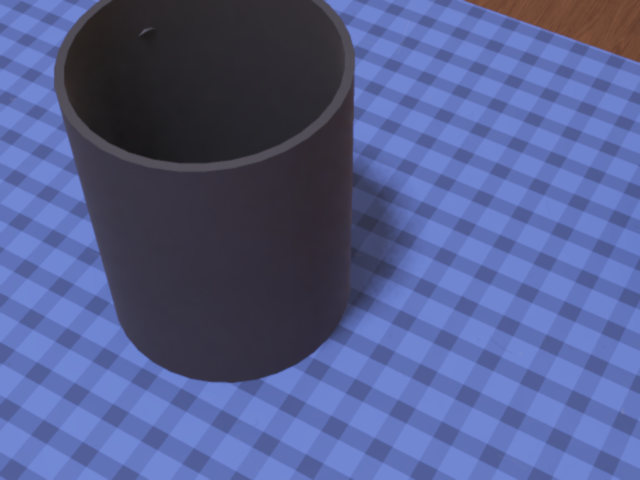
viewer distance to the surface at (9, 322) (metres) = 0.409
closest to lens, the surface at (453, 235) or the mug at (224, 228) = mug at (224, 228)
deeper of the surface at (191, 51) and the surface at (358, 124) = surface at (358, 124)
